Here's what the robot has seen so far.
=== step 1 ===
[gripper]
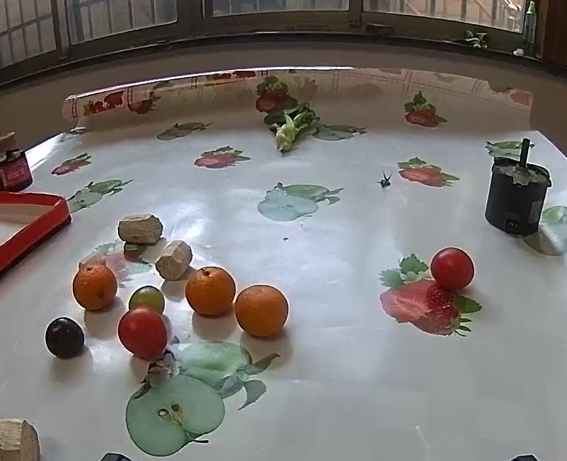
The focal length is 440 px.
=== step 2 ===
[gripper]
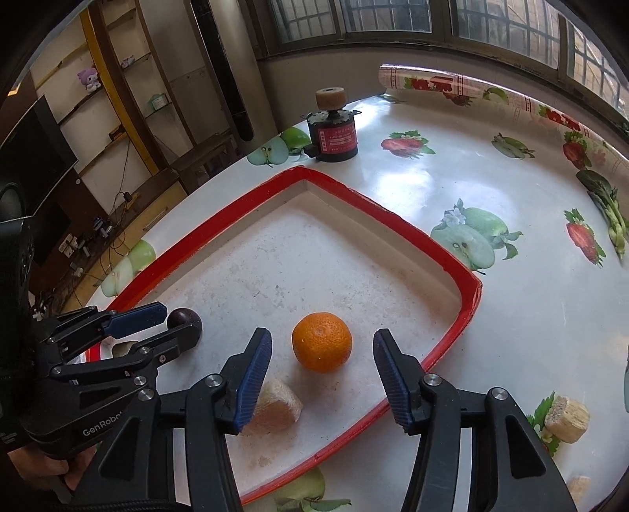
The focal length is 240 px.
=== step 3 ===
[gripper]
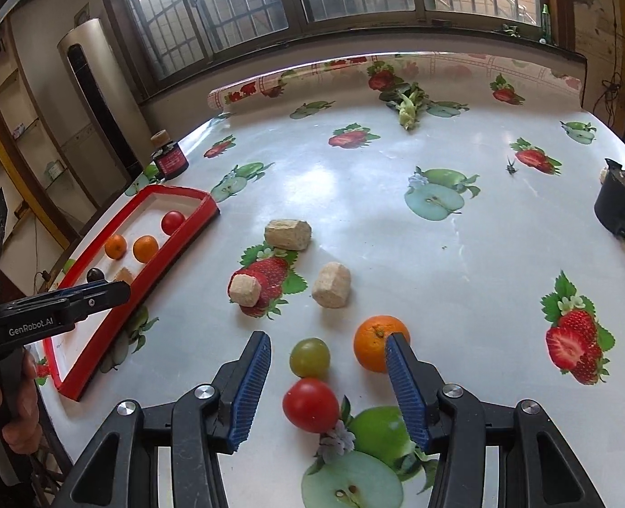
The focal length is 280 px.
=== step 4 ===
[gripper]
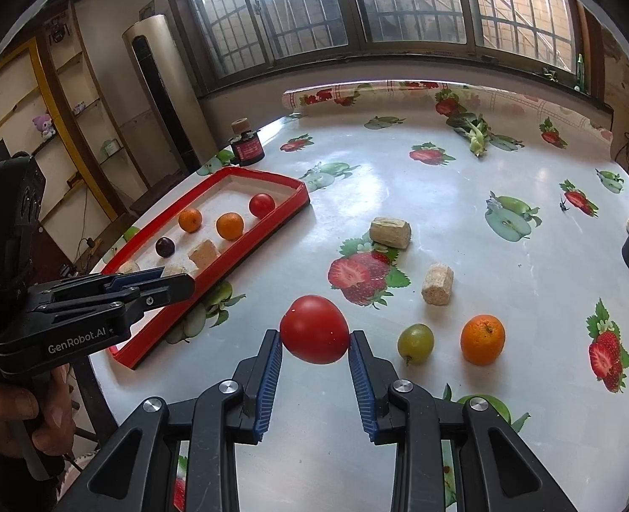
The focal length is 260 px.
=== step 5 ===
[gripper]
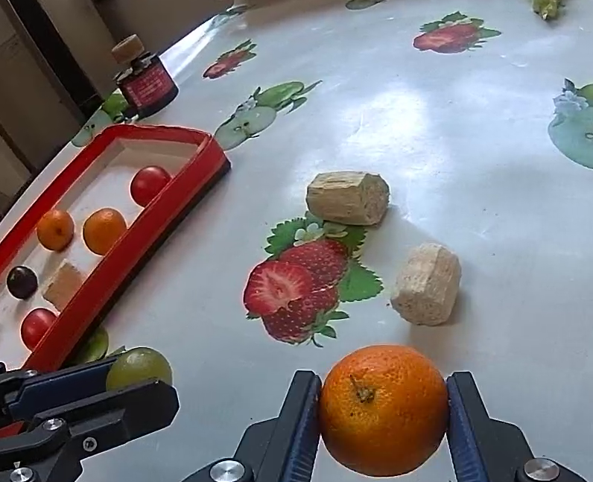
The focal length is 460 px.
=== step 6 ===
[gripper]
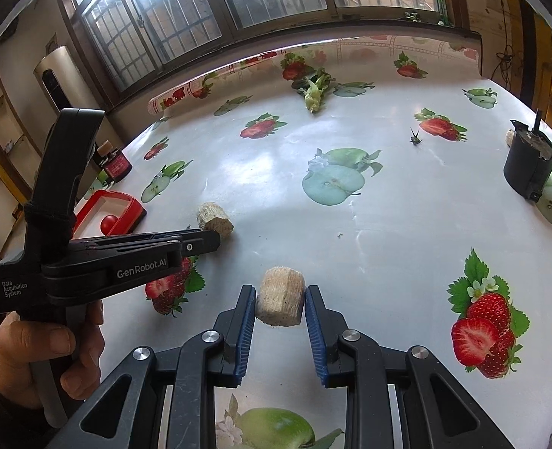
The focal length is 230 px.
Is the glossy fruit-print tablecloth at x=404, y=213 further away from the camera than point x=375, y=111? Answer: no
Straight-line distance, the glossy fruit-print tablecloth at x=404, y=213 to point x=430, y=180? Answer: 56 mm
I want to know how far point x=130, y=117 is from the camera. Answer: 1593 mm
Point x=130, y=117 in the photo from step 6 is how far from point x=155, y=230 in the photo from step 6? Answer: 1989 mm
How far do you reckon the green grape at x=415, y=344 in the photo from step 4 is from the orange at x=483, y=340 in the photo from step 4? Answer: 48 mm
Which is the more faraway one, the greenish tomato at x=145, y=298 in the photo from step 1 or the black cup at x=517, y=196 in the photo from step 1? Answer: the black cup
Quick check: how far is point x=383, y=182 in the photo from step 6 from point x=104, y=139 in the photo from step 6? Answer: 2146 mm
